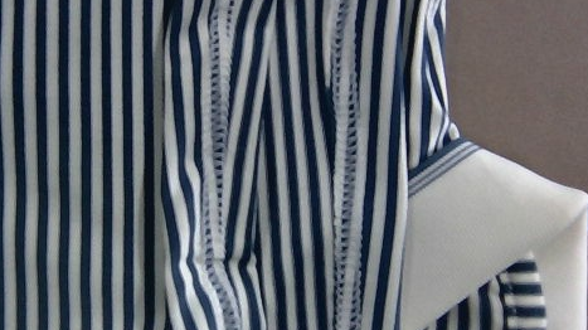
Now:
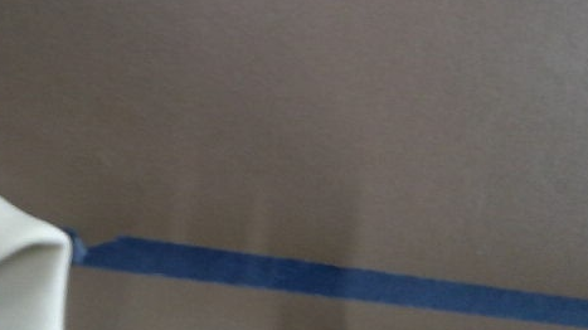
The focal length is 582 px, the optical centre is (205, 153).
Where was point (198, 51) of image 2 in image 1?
out of view
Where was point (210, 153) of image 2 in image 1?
out of view
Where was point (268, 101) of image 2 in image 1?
out of view
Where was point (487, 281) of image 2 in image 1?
out of view
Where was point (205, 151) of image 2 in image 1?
out of view
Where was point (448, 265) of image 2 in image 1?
out of view
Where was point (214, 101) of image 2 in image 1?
out of view
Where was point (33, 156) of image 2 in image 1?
[520, 147]
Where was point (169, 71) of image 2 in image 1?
out of view
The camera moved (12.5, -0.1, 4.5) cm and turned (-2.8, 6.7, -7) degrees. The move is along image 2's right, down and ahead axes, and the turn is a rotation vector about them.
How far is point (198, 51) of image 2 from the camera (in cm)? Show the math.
In image 1: out of view, so can't triangulate
Estimated depth ≈ 16.3 cm
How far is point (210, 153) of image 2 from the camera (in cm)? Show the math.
In image 1: out of view, so can't triangulate
Estimated depth ≈ 16.6 cm
